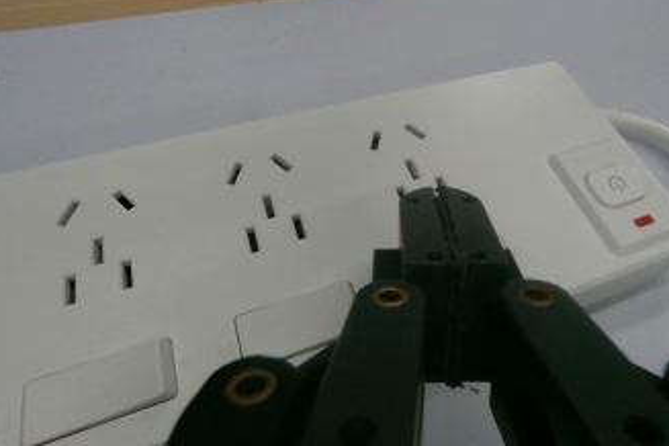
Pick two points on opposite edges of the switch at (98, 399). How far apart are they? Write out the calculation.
Actual size ≈ 1.4 cm
Edges: (86, 362), (105, 420)
Apparent size = √((105 − 86)² + (420 − 362)²) = 61 px
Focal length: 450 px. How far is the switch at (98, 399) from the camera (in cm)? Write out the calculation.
Distance = focal length × actual size / apparent size = 450 × 1.4 / 61 = 10.3 cm
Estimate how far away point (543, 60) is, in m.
0.213
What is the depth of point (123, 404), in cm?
9.4
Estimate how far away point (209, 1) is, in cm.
25.4
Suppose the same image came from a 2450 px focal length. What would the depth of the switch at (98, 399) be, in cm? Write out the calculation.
Distance = focal length × actual size / apparent size = 2450 × 1.4 / 61 = 56.2 cm
